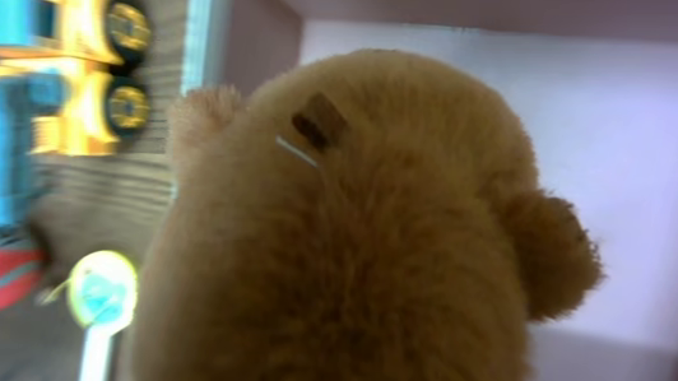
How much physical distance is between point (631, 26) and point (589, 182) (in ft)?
0.211

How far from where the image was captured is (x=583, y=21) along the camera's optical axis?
159mm

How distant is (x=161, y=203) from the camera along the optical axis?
23.9cm

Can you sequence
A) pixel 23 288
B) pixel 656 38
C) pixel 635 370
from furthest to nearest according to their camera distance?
pixel 23 288
pixel 635 370
pixel 656 38

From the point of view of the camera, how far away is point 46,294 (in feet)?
0.882

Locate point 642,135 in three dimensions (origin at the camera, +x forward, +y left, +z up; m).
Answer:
(0.180, -0.127, 0.023)

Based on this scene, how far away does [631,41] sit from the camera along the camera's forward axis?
17.6cm

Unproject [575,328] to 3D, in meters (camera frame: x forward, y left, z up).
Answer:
(0.194, -0.107, -0.062)

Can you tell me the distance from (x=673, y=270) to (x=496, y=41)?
0.123 meters

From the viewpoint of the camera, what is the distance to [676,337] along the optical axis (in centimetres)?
18.7

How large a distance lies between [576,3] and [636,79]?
0.196ft

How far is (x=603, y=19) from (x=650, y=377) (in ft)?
0.504

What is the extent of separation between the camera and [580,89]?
0.183 meters

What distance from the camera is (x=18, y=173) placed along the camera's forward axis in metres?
0.176

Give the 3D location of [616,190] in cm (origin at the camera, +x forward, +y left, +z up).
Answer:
(18.4, -11.9, 0.0)

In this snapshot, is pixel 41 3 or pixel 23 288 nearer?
pixel 41 3

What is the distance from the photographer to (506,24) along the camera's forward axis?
0.572 ft

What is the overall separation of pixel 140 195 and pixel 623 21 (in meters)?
0.248

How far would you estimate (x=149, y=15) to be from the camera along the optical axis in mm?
227

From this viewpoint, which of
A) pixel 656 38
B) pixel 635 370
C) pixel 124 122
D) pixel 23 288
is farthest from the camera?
pixel 23 288

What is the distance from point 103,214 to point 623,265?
279mm

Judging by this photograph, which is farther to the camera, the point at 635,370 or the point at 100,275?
the point at 100,275

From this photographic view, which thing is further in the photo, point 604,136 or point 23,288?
point 23,288
